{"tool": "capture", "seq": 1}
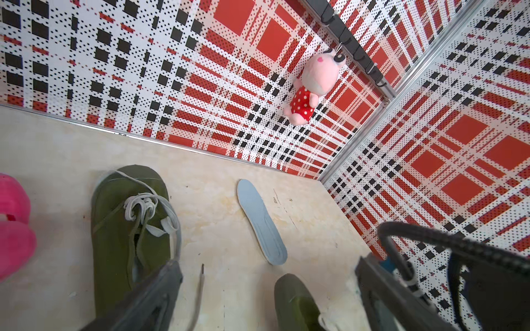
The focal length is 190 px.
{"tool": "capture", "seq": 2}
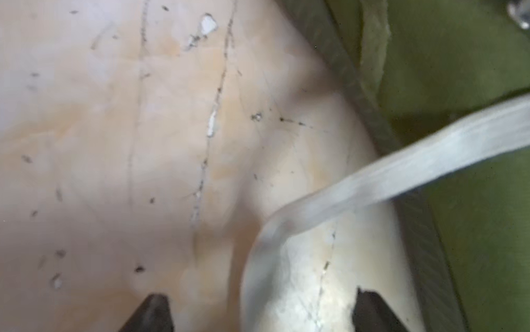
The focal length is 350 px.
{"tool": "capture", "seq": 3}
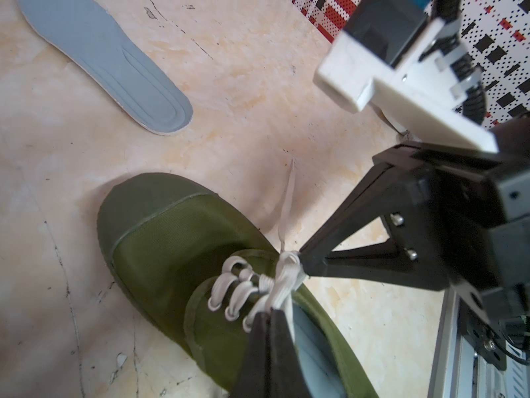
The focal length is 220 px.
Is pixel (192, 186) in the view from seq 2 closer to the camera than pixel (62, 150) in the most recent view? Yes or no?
yes
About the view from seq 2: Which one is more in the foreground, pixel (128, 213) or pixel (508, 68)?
pixel (508, 68)
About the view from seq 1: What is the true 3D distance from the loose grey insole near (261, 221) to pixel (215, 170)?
7.3 in
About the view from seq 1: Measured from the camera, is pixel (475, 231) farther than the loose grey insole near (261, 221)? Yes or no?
yes
